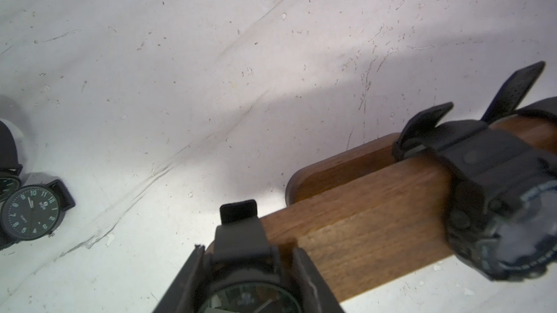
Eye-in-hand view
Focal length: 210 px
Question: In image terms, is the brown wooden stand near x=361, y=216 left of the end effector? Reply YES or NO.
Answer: NO

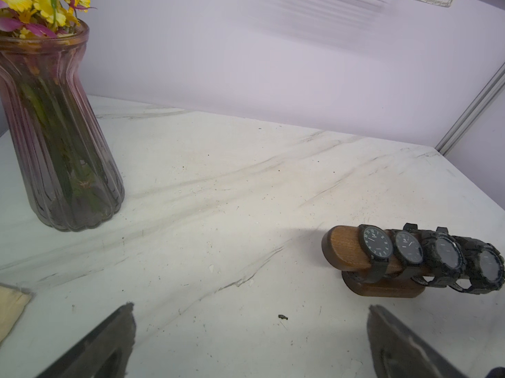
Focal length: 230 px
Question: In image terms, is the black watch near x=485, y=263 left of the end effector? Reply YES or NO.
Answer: NO

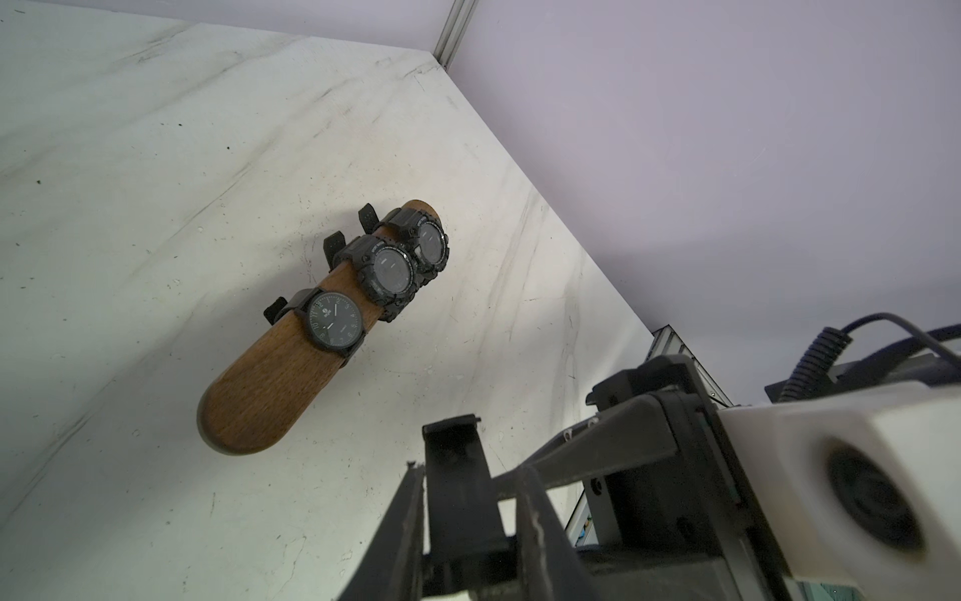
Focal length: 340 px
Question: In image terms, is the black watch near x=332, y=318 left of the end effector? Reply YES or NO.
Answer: YES

